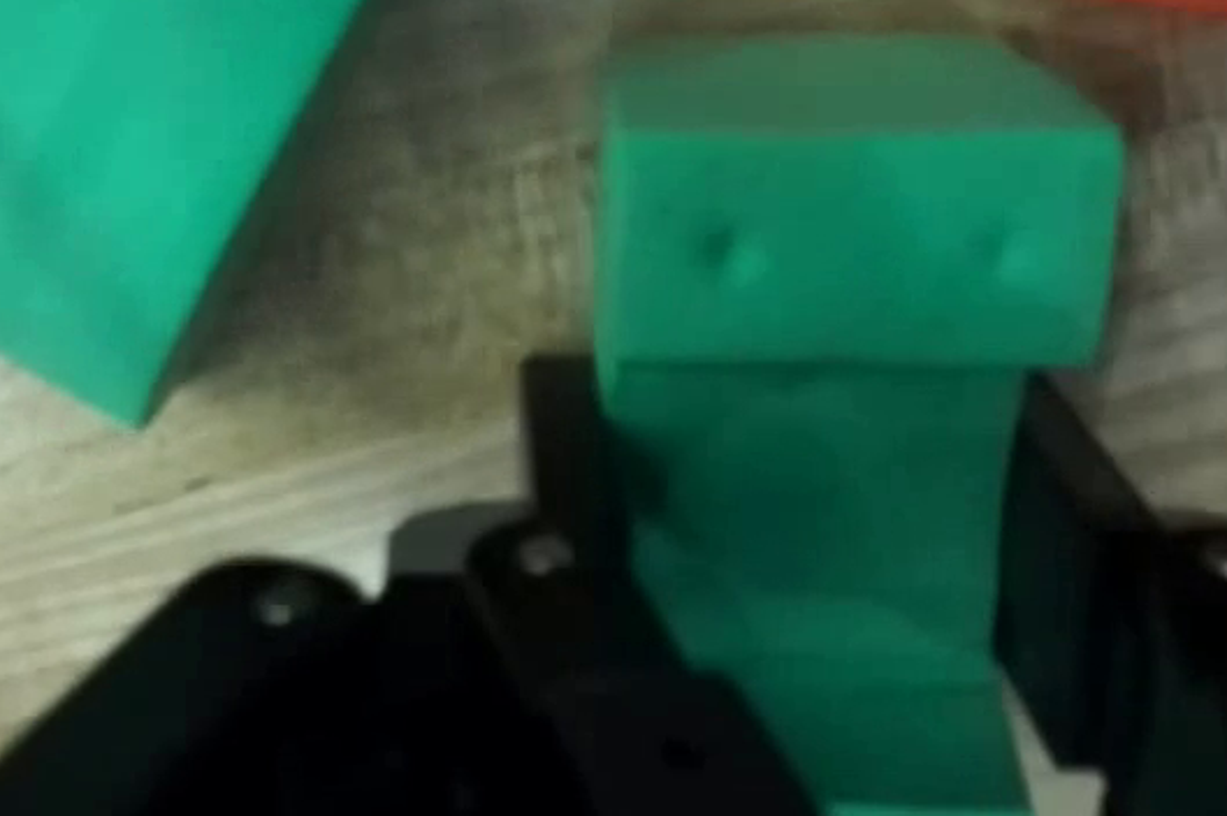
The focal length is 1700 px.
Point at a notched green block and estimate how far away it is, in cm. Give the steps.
Position in the image: (859, 177)
Edges: (603, 207), (1116, 196)
Apparent size = √((1116 - 603)² + (207 - 196)²) = 513 px
Actual size ≈ 3.9 cm
Distance from the camera = focal length · actual size / apparent size = 1700 · 3.9 / 513 = 12.9 cm
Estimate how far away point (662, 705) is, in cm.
10.0
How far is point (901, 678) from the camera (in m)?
0.147
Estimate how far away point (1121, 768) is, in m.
0.134
